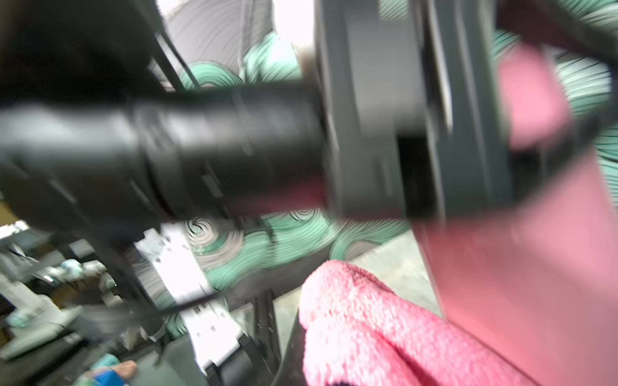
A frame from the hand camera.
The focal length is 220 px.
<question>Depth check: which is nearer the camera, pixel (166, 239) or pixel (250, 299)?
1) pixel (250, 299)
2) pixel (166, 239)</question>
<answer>2</answer>
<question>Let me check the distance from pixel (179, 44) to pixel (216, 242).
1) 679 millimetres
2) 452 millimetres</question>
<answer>2</answer>
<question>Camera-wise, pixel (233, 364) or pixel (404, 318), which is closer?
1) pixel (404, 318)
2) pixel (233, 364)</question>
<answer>1</answer>
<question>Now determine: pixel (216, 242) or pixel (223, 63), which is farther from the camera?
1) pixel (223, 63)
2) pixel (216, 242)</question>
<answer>2</answer>
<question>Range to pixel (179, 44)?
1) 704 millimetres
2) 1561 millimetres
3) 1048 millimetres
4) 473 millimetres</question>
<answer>4</answer>
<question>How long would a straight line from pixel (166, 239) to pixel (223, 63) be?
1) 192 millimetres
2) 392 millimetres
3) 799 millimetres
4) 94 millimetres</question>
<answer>2</answer>
